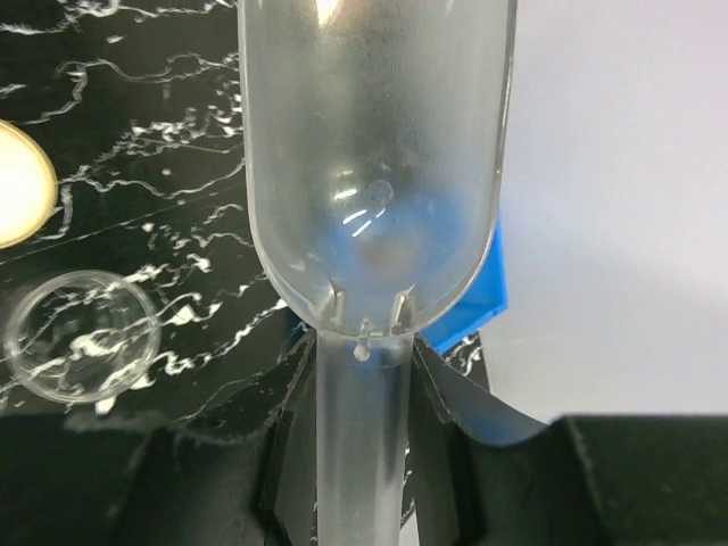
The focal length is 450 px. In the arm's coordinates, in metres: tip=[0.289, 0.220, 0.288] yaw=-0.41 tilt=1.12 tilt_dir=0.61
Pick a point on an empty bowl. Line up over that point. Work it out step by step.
Empty bowl: pixel (82, 337)
Spot straight below the gripper: (102, 305)
Gap right in the picture: about -0.013 m
Gap up in the picture: about -0.023 m
Picture right, in the arm's axes = (cos(yaw), sin(yaw)) = (cos(-0.41), sin(-0.41)) = (0.917, -0.399)
Picture up, in the arm's axes = (-sin(yaw), cos(yaw)) = (0.399, 0.917)
Move = gap right * picture right + gap up * picture up = -0.013 * (0.917, -0.399) + (-0.023) * (0.399, 0.917) = (-0.021, -0.016) m
Target = tip + move = (0.289, 0.220) + (-0.021, -0.016) = (0.268, 0.204) m
Distance to move = sqrt((-0.021)^2 + (-0.016)^2) = 0.026 m
Already lined up (within 0.02 m)? 0.026 >= 0.02, so no
